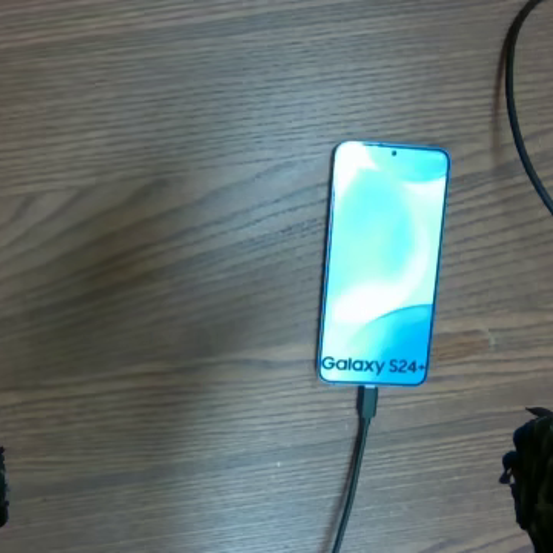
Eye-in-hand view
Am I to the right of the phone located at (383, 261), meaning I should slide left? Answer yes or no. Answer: no
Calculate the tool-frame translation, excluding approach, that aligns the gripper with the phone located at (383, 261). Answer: It's 0.091 meters right and 0.062 meters down.
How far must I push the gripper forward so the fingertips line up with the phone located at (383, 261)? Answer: It's 0.227 meters.
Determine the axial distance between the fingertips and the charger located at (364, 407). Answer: About 0.196 meters.
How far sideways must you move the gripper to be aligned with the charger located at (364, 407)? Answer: Approximately 0.083 meters right.
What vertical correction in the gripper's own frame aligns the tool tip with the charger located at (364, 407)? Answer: You'd move 0.157 meters down.
